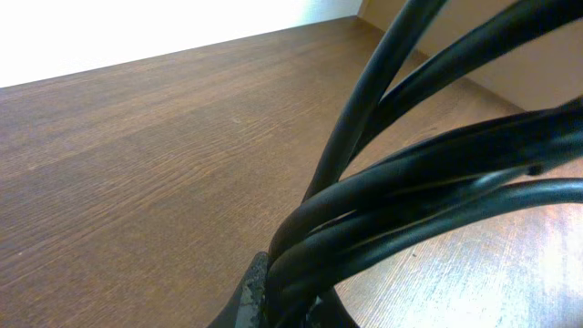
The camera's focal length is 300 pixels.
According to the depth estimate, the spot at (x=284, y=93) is 52 centimetres from the camera.
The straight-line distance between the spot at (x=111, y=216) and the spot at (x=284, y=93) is 34 centimetres.
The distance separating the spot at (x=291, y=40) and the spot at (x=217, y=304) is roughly 60 centimetres.
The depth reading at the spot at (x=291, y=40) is 69 centimetres.
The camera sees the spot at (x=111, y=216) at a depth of 29 centimetres.
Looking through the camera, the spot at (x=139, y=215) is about 30 centimetres away.
